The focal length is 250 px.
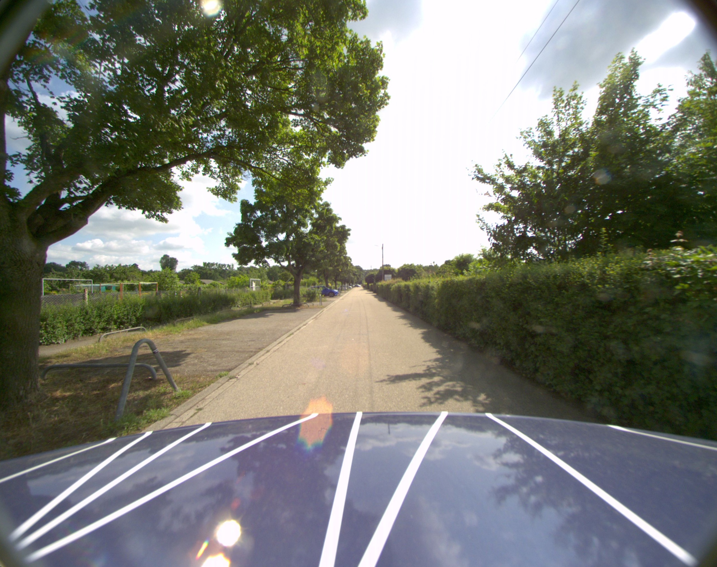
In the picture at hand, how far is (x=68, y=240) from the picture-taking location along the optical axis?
3.51m

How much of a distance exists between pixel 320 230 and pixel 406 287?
7201mm

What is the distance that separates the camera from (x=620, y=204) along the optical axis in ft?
16.9

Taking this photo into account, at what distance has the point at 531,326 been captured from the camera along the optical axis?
4.02m

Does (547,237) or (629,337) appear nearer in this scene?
(629,337)

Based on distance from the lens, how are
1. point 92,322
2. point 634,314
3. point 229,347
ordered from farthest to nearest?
point 92,322
point 229,347
point 634,314

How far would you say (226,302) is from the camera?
56.3 ft

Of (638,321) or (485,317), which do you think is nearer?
(638,321)

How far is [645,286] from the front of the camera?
2450 mm

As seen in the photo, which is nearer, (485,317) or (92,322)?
(485,317)

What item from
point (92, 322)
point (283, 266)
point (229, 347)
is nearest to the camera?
point (229, 347)

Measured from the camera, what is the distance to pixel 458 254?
19.0 metres

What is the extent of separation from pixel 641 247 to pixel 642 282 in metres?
4.65

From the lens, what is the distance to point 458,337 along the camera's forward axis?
7.02m

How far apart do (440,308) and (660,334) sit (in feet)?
19.9

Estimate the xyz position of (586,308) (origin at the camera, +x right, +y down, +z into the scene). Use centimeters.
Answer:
(264, 25, 294)

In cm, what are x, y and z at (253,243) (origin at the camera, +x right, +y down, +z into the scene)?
(-629, -255, 1491)

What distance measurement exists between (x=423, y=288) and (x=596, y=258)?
19.3 ft

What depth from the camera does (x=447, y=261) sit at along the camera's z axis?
1598 inches

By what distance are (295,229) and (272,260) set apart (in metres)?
5.75

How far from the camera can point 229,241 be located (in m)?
17.2

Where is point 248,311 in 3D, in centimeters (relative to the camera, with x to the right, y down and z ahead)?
(-664, 152, 1502)

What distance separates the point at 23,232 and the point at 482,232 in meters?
8.13
